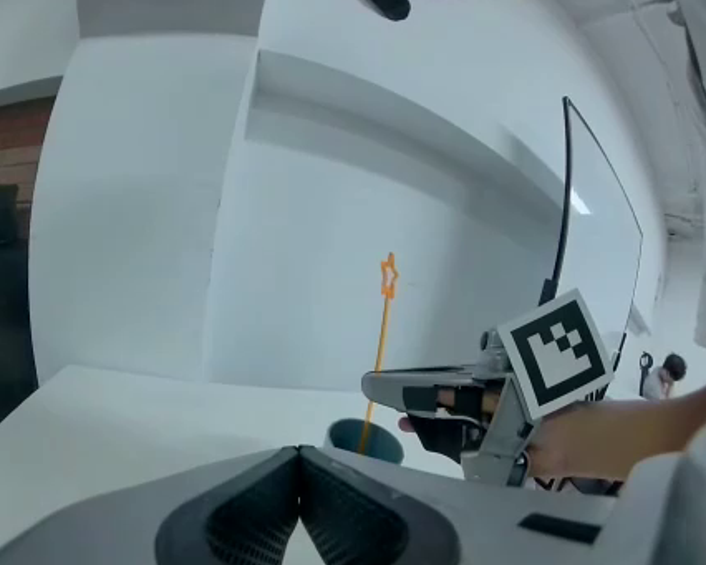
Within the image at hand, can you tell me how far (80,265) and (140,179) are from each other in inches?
7.81

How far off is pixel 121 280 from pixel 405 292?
0.740 metres

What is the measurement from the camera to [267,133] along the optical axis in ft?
1.921

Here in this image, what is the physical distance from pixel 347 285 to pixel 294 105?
1.683ft

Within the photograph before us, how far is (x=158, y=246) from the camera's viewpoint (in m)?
0.356

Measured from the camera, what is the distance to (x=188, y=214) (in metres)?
0.373

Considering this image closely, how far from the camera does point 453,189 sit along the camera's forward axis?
2.730ft

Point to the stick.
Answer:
[382, 352]

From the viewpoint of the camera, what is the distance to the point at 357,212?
2.315 feet

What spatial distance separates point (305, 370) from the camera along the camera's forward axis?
0.696 meters

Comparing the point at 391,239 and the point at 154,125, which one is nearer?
the point at 154,125

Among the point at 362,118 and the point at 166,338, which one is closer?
the point at 166,338

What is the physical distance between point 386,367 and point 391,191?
1.789 feet

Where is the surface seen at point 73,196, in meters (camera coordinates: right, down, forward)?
(-0.486, -0.190, 0.278)

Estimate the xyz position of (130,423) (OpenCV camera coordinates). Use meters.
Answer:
(-0.315, 0.197, 0.229)

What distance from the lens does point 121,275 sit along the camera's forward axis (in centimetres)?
33.0

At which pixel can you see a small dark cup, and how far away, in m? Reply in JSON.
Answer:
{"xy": [353, 438], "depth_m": 0.238}

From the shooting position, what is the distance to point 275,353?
0.654 meters
